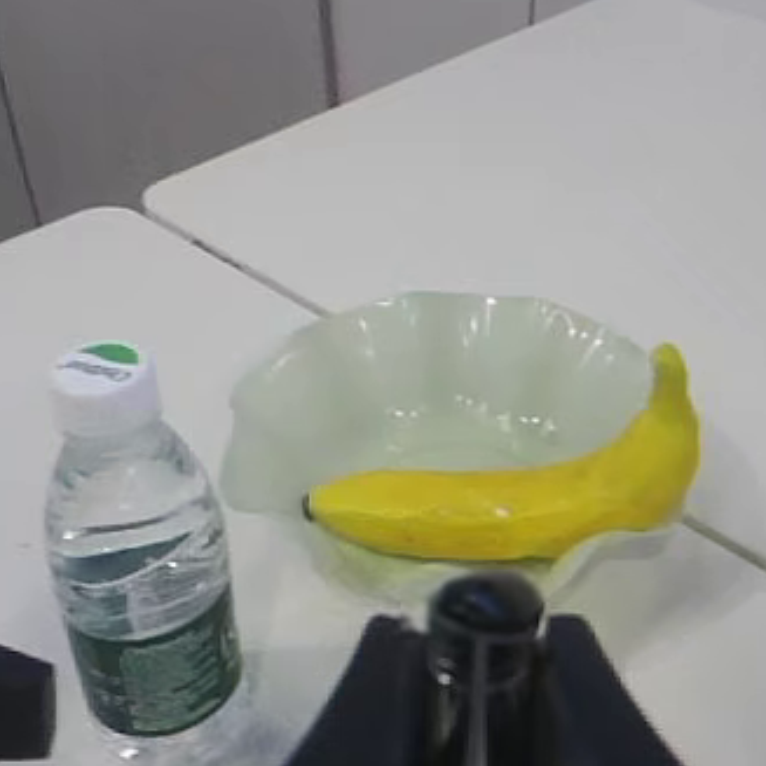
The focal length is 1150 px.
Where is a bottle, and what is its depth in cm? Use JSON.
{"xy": [134, 528], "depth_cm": 38.3}
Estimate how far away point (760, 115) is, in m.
0.941
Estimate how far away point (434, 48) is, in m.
1.458
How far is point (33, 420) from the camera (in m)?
0.625
